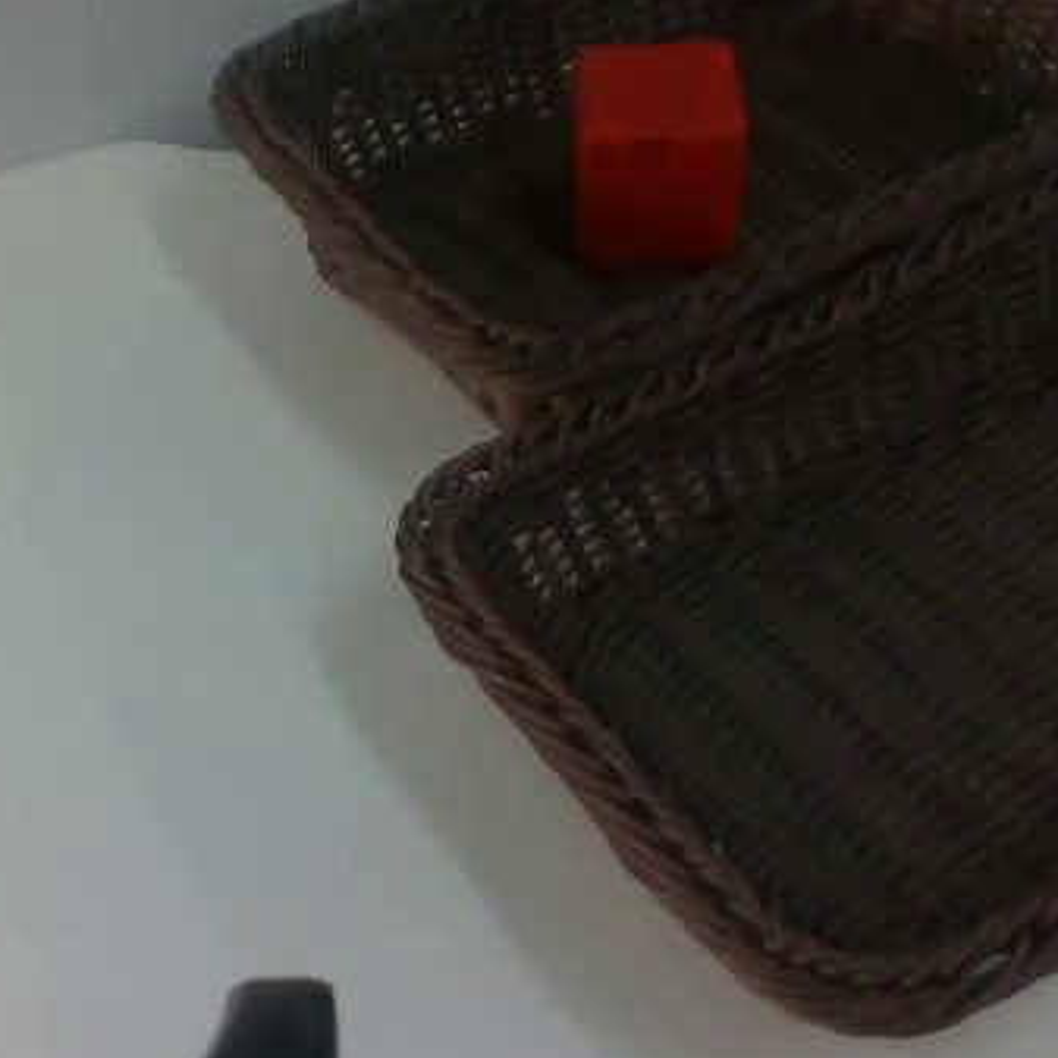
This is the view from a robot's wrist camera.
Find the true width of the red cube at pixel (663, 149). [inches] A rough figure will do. Approx. 2 in.
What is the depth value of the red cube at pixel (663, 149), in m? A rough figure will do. Approx. 0.59 m.
